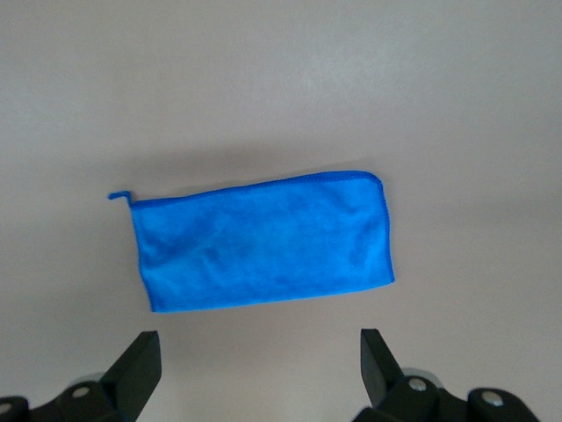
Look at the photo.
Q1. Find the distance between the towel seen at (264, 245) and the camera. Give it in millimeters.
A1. Estimated at 405 millimeters.

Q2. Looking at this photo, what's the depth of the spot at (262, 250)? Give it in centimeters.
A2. I'd say 40.6 centimeters.

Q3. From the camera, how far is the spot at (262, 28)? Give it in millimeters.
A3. 340 millimeters from the camera.

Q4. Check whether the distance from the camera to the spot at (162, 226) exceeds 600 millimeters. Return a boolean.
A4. false

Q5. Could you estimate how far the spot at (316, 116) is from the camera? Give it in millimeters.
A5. 363 millimeters or so.

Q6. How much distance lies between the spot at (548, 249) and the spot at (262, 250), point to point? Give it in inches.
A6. I'd say 13.5 inches.

